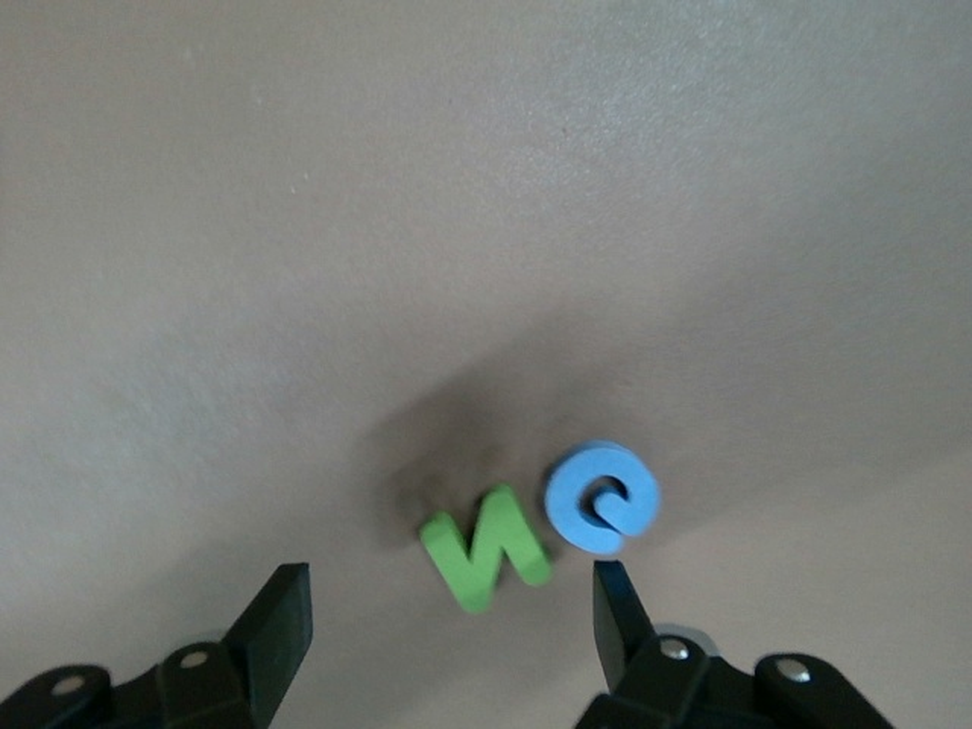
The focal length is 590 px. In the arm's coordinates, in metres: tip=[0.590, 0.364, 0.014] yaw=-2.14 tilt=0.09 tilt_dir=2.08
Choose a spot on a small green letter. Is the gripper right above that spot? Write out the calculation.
Small green letter: pixel (471, 573)
Spot straight below the gripper: (453, 566)
Gap right in the image ≈ 0.005 m
Gap up in the image ≈ -0.003 m
Image right, in the arm's axes = (cos(yaw), sin(yaw)) = (cos(-2.14), sin(-2.14)) = (-0.539, -0.842)
Image up, in the arm's axes = (-sin(yaw), cos(yaw)) = (0.842, -0.539)
Move = gap right × image right + gap up × image up = 0.005 × (-0.539, -0.842) + (-0.003) × (0.842, -0.539) = (-0.005, -0.003) m
New position = tip + move = (0.590, 0.364) + (-0.005, -0.003) = (0.585, 0.361) m
Length of the move = √((-0.005)² + (-0.003)²) = 0.006 m
Lined up (within 0.02 m)? 0.006 < 0.02, so yes
